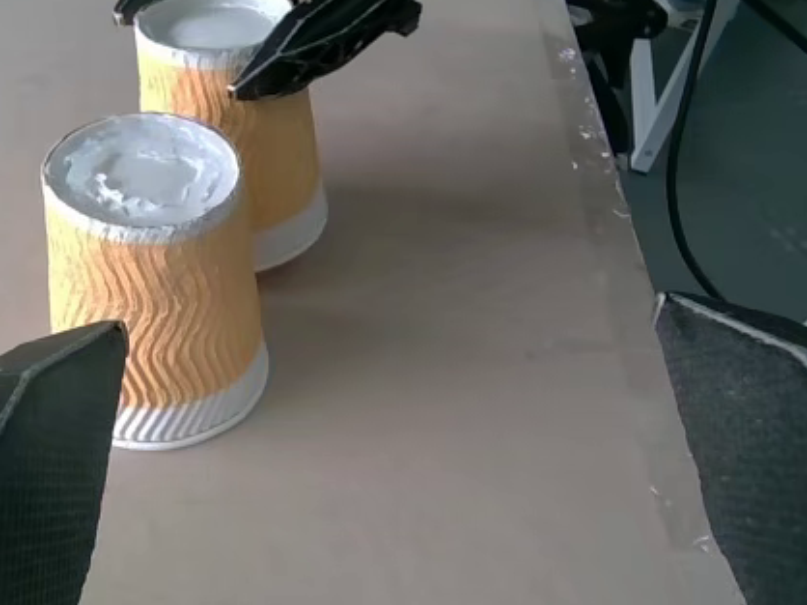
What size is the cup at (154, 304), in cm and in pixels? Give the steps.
Physical size: about 10.3 cm
Endpoints: (129, 114), (173, 448)
Apparent size = sqrt((173 - 129)^2 + (448 - 114)^2) = 337 px
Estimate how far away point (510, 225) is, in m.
0.329
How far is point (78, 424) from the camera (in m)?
0.083
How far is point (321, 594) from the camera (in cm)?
21.1
